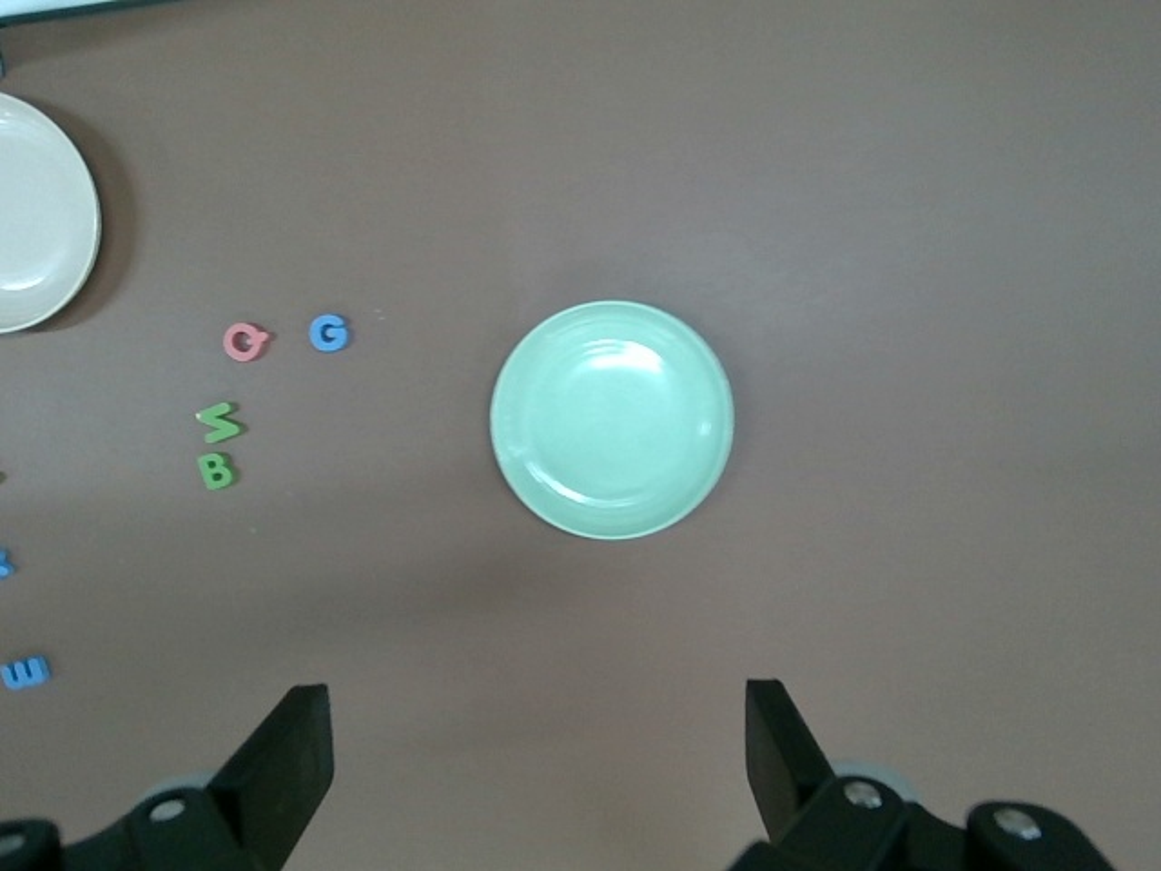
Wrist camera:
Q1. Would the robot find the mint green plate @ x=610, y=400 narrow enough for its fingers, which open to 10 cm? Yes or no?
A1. no

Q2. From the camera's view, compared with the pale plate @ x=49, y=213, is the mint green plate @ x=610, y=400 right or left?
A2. right

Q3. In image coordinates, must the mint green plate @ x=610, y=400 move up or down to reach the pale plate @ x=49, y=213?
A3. up

